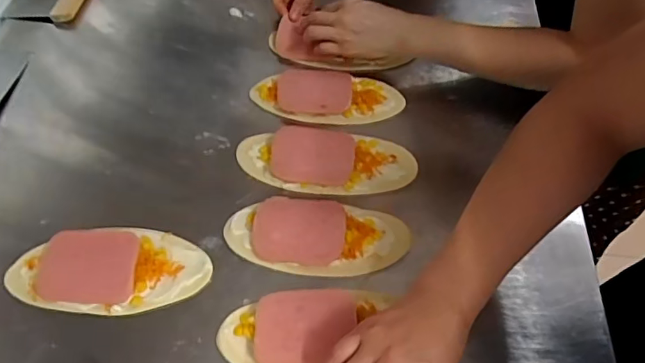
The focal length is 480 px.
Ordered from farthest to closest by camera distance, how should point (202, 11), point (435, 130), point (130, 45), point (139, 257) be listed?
point (130, 45) > point (202, 11) > point (435, 130) > point (139, 257)

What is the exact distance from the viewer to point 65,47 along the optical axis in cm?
81.0

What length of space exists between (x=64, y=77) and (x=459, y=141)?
67.6cm

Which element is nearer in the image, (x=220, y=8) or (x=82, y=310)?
(x=82, y=310)

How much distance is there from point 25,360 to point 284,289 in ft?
0.81

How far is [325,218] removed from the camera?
512 mm

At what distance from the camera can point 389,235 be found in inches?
20.63

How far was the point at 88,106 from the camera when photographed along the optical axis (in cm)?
90.2

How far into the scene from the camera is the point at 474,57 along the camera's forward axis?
1.794 ft

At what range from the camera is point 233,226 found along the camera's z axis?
0.53 m

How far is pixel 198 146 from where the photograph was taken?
1.950 ft

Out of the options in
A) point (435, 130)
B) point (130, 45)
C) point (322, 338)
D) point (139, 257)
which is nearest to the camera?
point (322, 338)

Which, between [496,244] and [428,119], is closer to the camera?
[496,244]

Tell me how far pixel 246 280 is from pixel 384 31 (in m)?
0.34

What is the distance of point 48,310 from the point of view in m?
0.48

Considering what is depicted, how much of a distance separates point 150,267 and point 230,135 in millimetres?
193

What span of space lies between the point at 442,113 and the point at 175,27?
0.42 m

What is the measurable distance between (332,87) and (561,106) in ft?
1.02

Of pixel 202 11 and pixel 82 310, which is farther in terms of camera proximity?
pixel 202 11

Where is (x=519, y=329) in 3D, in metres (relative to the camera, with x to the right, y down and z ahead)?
(0.192, 0.144, 0.476)

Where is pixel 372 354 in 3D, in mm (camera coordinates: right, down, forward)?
(40, 137, 389)

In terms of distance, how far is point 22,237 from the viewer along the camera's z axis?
2.342 feet

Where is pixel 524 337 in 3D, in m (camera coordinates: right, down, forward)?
(0.195, 0.150, 0.472)
